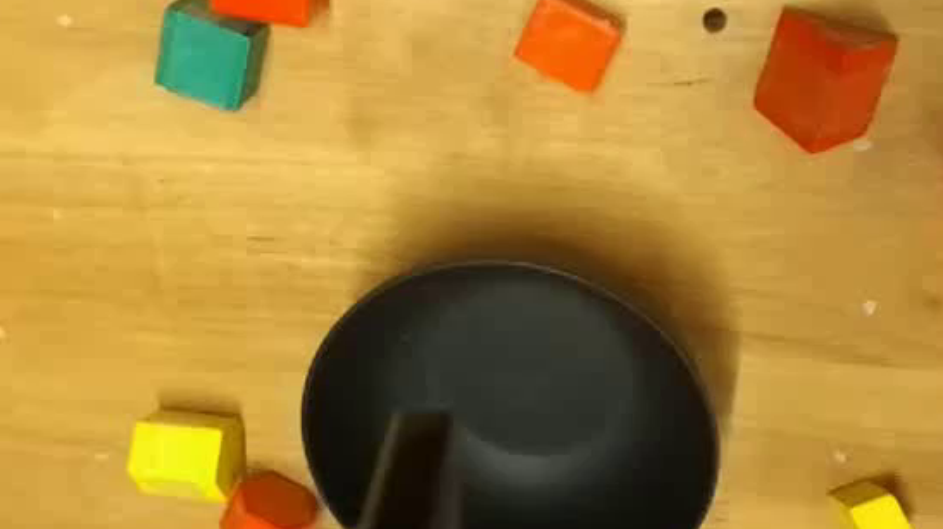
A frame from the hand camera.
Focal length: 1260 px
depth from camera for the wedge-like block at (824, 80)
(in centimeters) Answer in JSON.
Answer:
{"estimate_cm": 45.2}
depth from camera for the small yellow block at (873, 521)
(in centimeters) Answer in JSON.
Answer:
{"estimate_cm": 56.1}
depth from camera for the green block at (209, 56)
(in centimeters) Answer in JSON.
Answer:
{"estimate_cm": 48.6}
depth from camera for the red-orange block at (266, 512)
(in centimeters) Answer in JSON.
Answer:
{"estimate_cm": 58.7}
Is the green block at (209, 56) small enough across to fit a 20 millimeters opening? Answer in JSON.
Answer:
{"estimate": false}
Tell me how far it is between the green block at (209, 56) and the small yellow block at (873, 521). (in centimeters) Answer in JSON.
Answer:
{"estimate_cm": 34.0}
